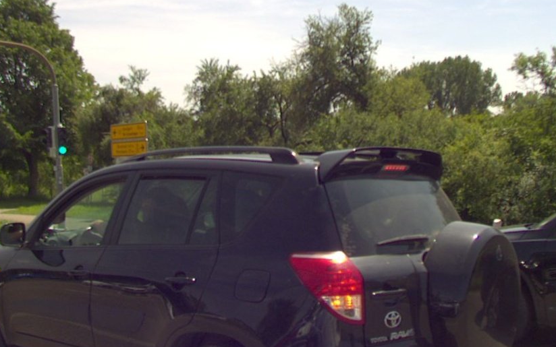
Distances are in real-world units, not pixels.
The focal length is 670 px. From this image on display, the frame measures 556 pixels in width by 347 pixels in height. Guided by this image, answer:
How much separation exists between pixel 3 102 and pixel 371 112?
30.4 m

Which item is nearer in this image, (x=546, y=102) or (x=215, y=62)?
(x=546, y=102)

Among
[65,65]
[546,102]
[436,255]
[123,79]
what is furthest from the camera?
[65,65]

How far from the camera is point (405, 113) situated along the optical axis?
24.2m

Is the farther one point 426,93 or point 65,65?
point 65,65

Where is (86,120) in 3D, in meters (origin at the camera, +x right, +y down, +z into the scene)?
(-10.66, -2.86, 36.75)

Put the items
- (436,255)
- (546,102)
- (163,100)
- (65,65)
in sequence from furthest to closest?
1. (65,65)
2. (163,100)
3. (546,102)
4. (436,255)

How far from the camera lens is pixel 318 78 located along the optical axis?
2397 centimetres

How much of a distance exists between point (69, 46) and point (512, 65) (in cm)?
3645

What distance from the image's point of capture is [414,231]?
3.29 metres

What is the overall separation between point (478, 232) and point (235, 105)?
976 inches

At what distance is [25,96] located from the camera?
144ft

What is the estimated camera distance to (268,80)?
27917mm

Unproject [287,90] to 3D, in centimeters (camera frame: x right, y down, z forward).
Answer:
(33, -321, 2683)

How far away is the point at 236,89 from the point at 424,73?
9.38 m

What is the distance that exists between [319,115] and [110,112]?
56.7ft

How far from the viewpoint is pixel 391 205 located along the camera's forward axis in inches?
126

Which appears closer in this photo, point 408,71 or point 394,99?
point 394,99

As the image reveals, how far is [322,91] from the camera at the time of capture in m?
23.6

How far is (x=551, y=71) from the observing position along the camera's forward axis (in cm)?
1937

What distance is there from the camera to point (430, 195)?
142 inches

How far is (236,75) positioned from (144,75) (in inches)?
350

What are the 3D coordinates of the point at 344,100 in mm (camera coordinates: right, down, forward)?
(2361, -2544, 24444)
